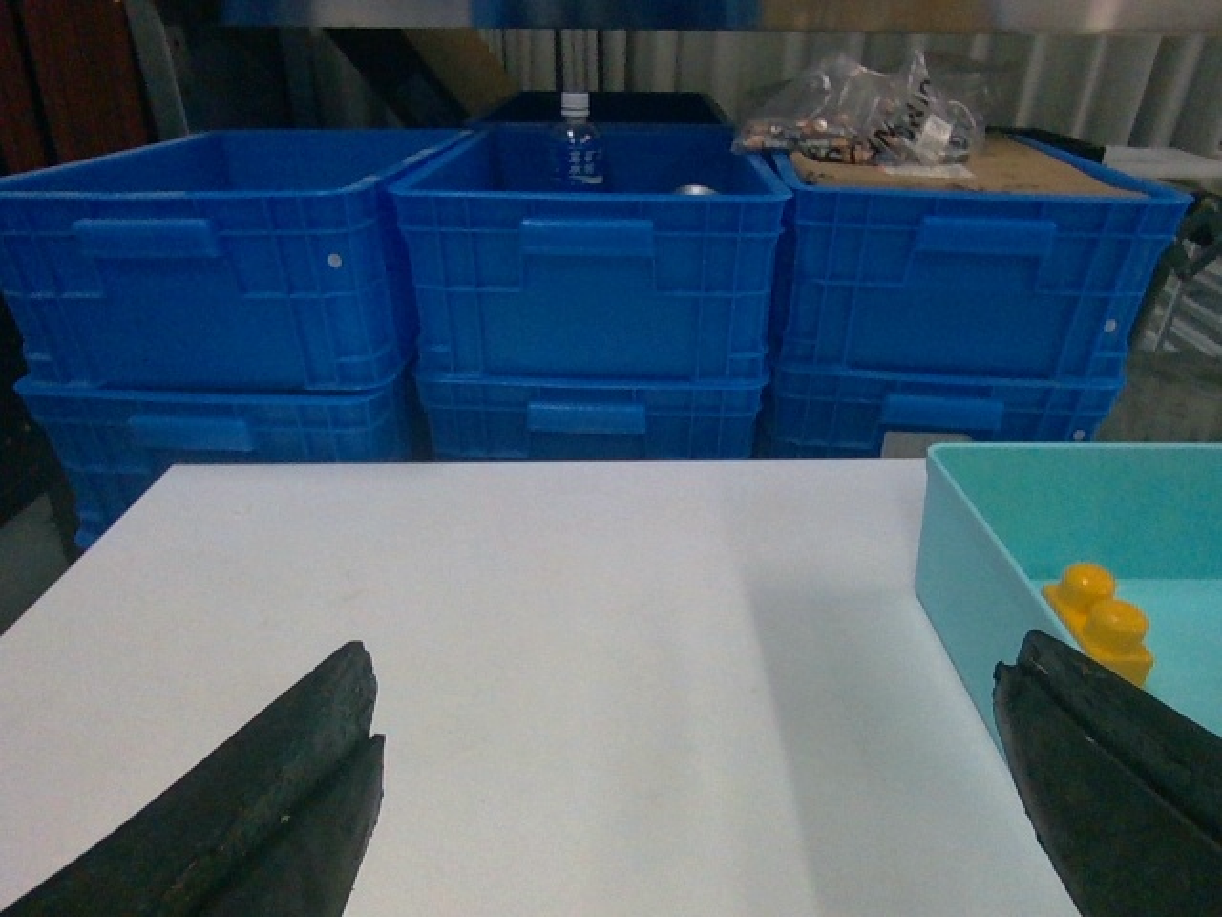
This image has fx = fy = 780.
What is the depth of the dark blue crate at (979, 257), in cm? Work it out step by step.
Physical span ≈ 30.1 cm
Endpoints: (793, 249), (1153, 266)
Span in the image = √((1153 − 793)² + (266 − 249)²) = 360 px
Distance from the camera = focal length × physical span ÷ span in the image = 780 × 30.1 ÷ 360 = 65.2 cm
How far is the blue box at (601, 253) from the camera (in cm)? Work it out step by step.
Physical span ≈ 28.9 cm
Endpoints: (410, 252), (771, 255)
Span in the image = √((771 − 410)² + (255 − 252)²) = 361 px
Distance from the camera = focal length × physical span ÷ span in the image = 780 × 28.9 ÷ 361 = 62.4 cm
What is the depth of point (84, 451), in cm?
67.2
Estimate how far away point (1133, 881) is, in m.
0.079
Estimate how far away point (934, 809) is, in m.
0.363
